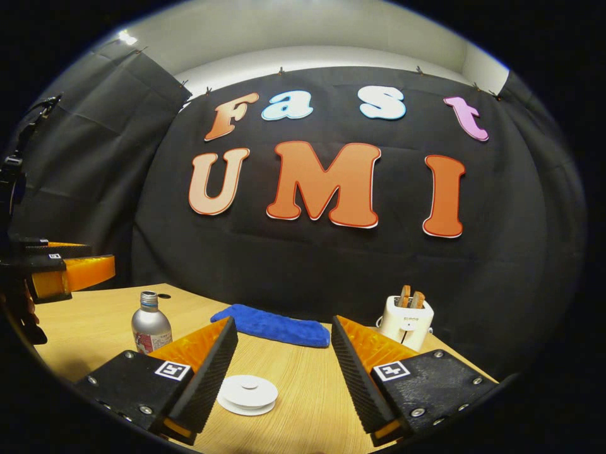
Compute the depth of the surface at column 397, row 299 in camera coordinates. (Unit: cm) A rough figure will do. Leave out the unit.
52
The surface at column 426, row 129 vs the surface at column 406, row 324: how much deeper into the scene is the first? (Unit: cm) A rough figure will do. Leave out the unit.
20
How far is the surface at column 406, row 324 away from the surface at column 397, row 299? (Unit: cm) A rough figure will do. Leave out the unit.
16
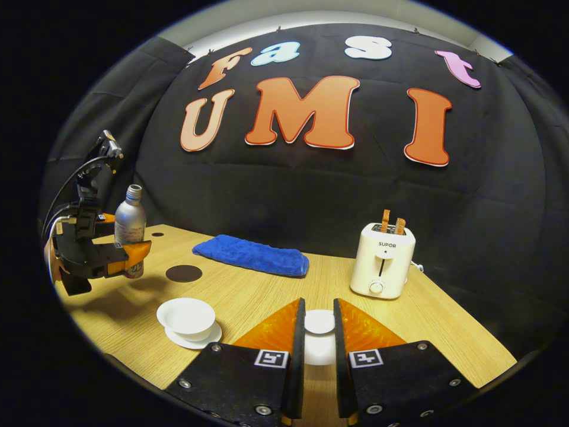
Compute the depth of the surface at column 284, row 183 in camera coordinates. (Unit: cm) A rough figure will do. Leave out the unit.
61
How far is the surface at column 235, row 203 away from the surface at column 293, row 175? (Unit: cm) A rough figure will do. Leave out the unit.
25
